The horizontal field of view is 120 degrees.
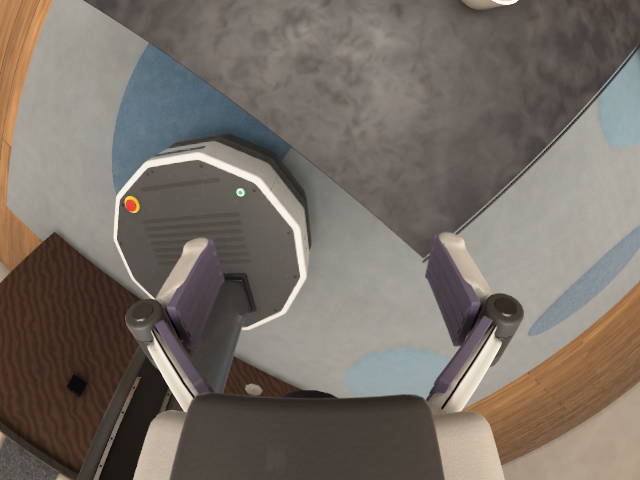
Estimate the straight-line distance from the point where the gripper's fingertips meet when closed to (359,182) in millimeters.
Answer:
343

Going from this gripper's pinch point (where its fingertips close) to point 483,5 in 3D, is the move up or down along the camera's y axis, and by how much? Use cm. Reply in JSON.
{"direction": "up", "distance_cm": 30.9}

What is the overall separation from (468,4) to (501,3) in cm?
6.7

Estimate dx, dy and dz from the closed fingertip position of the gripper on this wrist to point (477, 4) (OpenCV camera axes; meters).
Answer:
(0.204, -0.315, 0.143)

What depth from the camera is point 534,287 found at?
109.2 centimetres

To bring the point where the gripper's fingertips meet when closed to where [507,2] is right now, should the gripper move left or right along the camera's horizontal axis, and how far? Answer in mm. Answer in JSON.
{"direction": "right", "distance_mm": 223}

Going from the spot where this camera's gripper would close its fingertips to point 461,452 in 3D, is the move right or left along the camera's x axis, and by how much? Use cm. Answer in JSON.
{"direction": "right", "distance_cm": 2.4}

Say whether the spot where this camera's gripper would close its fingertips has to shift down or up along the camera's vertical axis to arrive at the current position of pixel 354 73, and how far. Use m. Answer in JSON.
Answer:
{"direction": "up", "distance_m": 0.234}

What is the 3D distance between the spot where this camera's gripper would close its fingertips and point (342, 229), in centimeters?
85.4

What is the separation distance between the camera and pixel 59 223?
3.356ft

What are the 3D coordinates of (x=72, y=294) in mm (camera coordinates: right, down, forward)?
(-1015, 224, 957)

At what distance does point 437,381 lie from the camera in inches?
2.83

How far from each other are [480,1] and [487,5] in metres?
0.01

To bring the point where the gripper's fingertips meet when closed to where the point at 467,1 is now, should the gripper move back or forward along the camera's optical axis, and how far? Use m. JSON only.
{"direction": "forward", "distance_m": 0.152}

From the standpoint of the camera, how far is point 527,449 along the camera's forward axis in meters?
2.49

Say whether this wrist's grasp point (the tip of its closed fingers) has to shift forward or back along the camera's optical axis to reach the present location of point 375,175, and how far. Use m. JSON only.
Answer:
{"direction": "forward", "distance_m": 0.317}

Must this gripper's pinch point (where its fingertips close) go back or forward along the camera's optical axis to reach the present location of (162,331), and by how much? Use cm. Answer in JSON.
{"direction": "back", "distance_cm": 5.1}

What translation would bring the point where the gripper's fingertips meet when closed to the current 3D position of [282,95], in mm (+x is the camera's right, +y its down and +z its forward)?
(-54, -210, 258)

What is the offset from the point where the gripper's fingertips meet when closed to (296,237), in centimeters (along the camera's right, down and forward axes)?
(-5.6, -1.3, 57.5)
